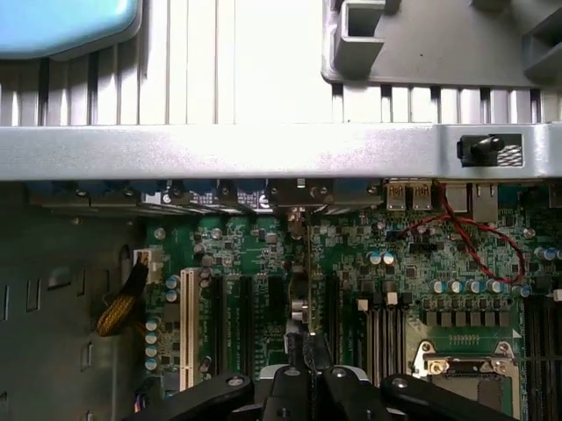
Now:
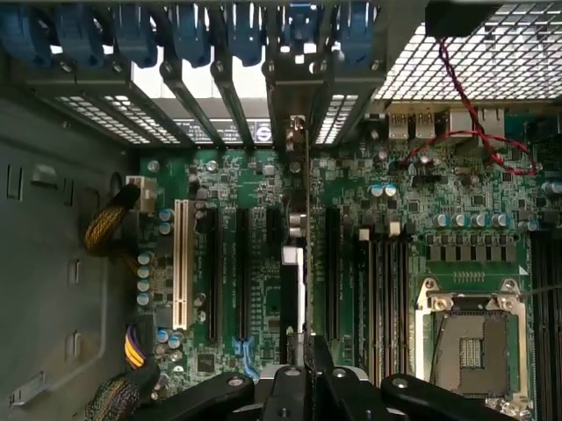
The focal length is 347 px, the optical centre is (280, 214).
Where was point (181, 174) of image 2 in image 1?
[186, 242]
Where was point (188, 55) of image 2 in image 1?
[195, 189]
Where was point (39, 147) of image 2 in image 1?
[54, 253]
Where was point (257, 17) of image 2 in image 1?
hidden
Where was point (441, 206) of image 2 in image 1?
[437, 271]
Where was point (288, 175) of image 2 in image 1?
[289, 242]
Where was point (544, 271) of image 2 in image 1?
[537, 335]
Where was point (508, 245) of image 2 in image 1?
[502, 309]
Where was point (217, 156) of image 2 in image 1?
[221, 224]
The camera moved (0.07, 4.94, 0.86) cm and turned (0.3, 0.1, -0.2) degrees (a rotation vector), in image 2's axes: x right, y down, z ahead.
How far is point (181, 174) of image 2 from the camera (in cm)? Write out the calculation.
Match in image 1: (186, 242)
Lens distortion: small
Corrected for the turn = (186, 242) rotated by (-0.3, -0.1, 0.2) degrees = (185, 244)
Disparity in y = 244 − 174 = 70 px
Pixels from centre = 244 − 214 = 30 px
Depth = (focal length × move down − pixels from centre × move ahead) / disparity = (347 × 4.94 − 30 × 0.86) / 70 = (1714.18 − 25.8) / 70 = 1688.38 / 70 = 24.1 cm
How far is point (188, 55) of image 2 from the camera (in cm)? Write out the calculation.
Match in image 1: (195, 189)
Lens distortion: small
Corrected for the turn = (195, 189) rotated by (-0.3, -0.1, 0.2) degrees = (194, 191)
Disparity in y = 191 − 55 = 136 px
Pixels from centre = 191 − 214 = -23 px
Depth = (focal length × move down − pixels from centre × move ahead) / disparity = (347 × 4.94 − (-23) × 0.86) / 136 = (1714.18 − (-19.78)) / 136 = 1733.96 / 136 = 12.7 cm
